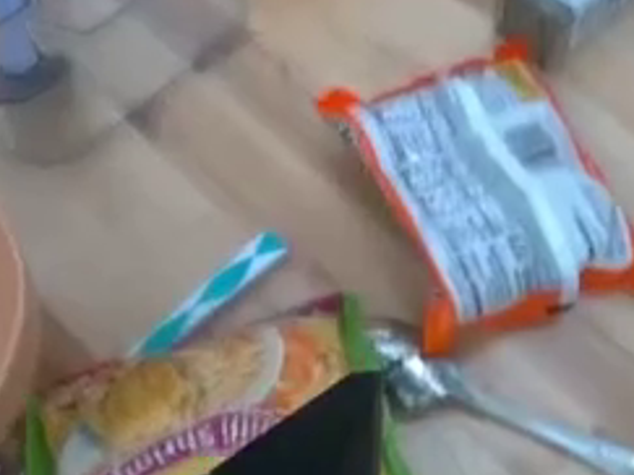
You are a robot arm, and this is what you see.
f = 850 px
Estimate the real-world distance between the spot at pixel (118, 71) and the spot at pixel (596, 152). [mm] ~233 mm
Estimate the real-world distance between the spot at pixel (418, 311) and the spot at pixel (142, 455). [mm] ~135 mm
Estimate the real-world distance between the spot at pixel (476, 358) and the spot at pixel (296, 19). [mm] ~210 mm
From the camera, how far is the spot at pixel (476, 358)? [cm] ~37.3 cm
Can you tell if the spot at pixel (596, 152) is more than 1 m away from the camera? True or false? false
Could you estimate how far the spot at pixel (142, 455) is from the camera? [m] ~0.326 m
